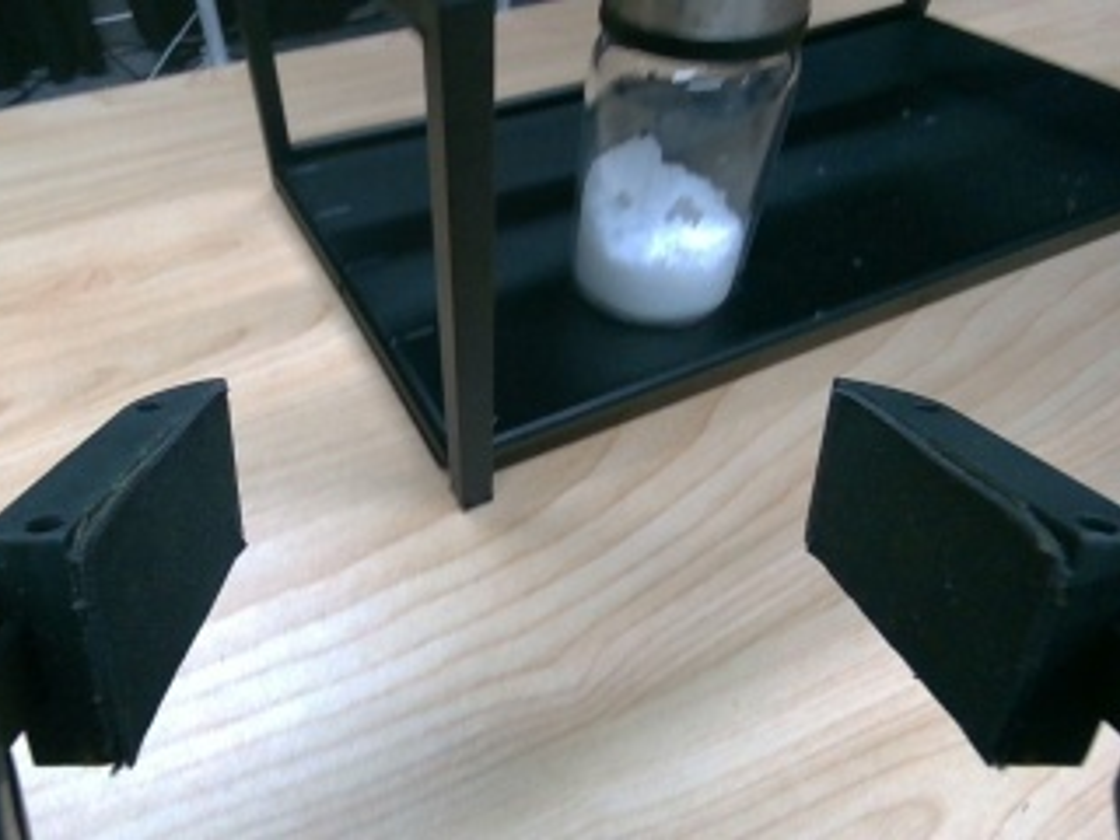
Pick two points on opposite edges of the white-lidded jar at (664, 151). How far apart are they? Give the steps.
True size ~ 5.1 cm
Endpoints: (587, 138), (763, 169)
Size in the image = sqrt((763 - 587)**2 + (169 - 138)**2) = 179 px
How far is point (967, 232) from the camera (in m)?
0.29
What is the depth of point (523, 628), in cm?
19.7
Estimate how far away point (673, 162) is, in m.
0.21
